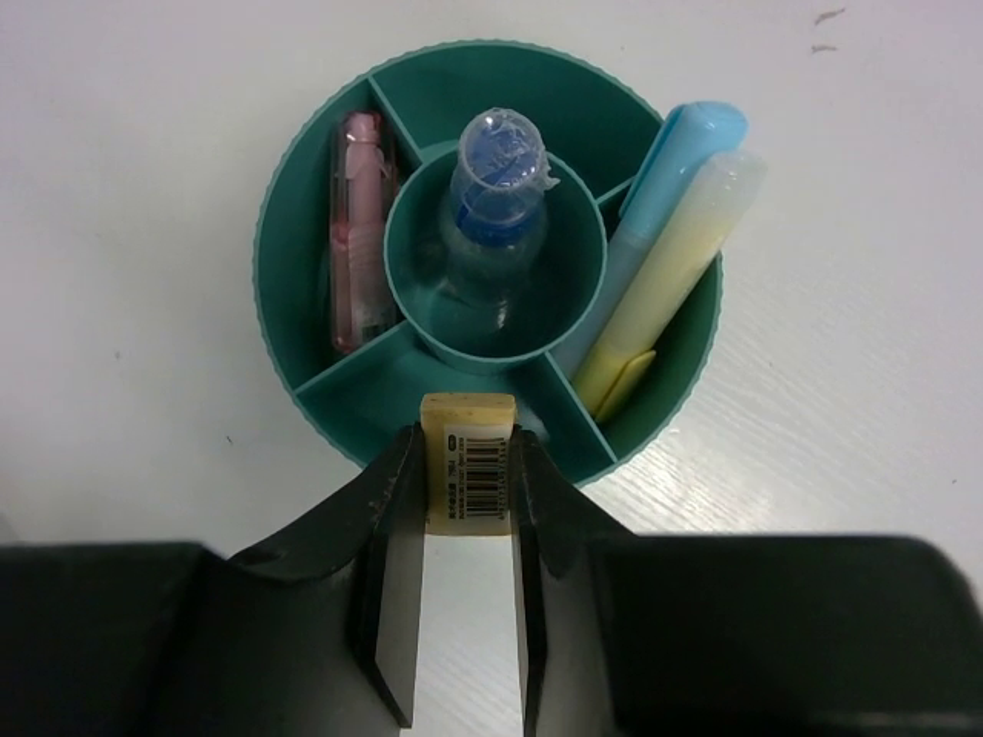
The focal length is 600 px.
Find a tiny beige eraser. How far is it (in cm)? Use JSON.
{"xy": [466, 426], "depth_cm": 13.7}
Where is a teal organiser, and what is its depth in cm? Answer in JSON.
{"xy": [599, 129], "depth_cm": 21.1}
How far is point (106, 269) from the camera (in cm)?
27.4
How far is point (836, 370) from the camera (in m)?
0.290
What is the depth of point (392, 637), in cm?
9.5
